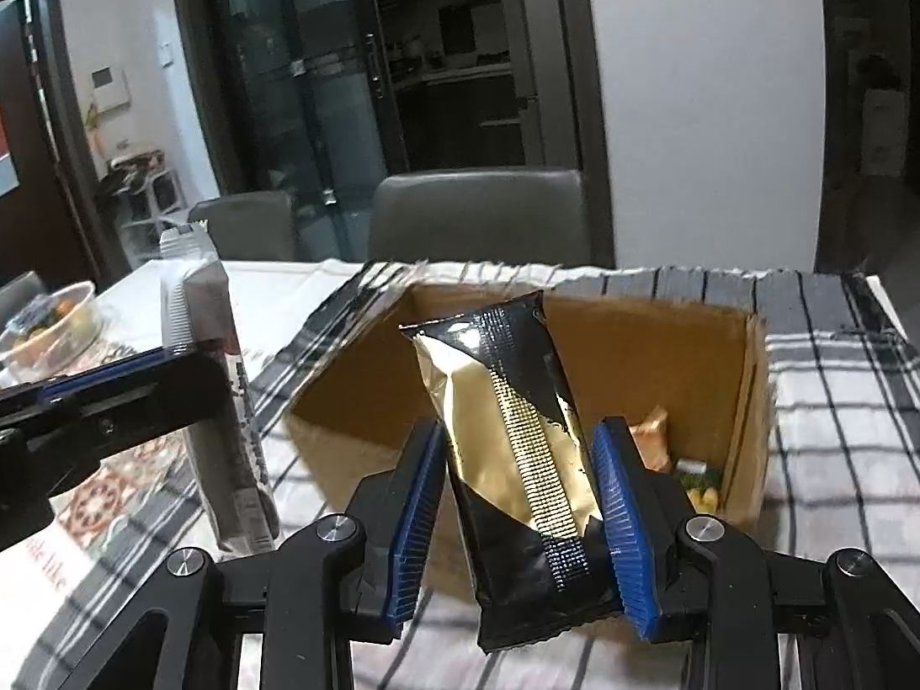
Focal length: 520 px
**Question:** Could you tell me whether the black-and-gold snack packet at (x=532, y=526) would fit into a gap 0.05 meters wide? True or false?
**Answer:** true

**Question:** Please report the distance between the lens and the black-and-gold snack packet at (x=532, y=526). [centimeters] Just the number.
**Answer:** 10.4

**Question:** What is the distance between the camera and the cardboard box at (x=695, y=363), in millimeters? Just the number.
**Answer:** 304

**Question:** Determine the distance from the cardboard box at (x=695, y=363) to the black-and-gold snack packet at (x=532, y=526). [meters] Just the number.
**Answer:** 0.226

